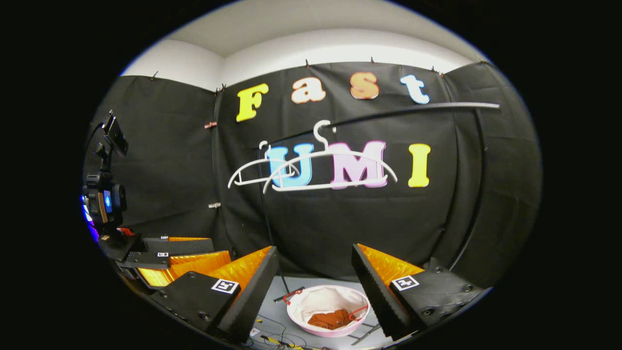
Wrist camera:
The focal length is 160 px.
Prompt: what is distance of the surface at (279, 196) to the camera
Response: Approx. 989 mm

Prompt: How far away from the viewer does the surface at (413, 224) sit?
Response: Approx. 816 mm

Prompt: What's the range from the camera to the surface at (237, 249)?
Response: Approx. 1097 mm

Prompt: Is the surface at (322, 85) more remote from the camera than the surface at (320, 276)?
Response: No

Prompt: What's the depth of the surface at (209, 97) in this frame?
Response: Approx. 960 mm

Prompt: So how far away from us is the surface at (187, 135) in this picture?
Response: Approx. 827 mm

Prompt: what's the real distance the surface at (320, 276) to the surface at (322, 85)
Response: Approx. 1667 mm

